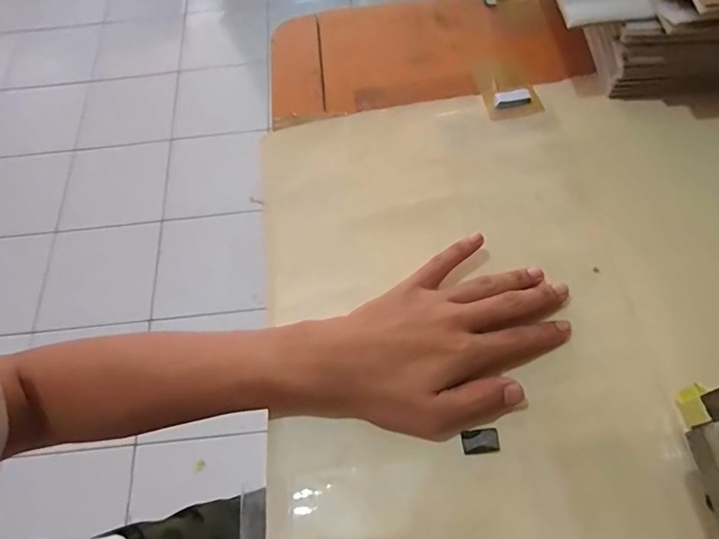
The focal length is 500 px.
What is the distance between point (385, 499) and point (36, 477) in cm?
118.3

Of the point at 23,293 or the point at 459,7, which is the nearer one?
the point at 459,7

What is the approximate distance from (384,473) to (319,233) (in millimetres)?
188

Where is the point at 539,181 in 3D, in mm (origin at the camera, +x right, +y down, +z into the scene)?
(151, -74, 422)

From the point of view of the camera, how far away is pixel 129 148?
1709mm

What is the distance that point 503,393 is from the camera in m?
0.32

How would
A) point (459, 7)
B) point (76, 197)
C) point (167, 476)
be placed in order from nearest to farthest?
point (459, 7), point (167, 476), point (76, 197)

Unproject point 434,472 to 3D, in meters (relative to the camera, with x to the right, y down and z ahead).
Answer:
(0.048, 0.129, 0.319)

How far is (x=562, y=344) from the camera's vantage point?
1.147 ft

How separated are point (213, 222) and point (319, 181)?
1.23 m

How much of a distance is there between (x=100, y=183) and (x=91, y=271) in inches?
11.43

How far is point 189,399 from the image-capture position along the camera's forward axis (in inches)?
13.31

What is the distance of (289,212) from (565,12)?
276 millimetres

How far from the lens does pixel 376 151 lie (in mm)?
440

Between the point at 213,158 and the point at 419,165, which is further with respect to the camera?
the point at 213,158

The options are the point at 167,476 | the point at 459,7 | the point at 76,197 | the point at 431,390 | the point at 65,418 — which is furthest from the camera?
the point at 76,197

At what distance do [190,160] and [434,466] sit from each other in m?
1.54

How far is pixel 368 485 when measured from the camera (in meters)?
0.32

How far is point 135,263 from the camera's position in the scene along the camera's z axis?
1638 millimetres

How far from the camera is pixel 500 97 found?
45.4 cm

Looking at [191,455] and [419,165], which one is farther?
[191,455]

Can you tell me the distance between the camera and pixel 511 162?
43.0 centimetres

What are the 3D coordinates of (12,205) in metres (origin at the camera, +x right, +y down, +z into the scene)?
(-1.137, -0.211, 1.648)
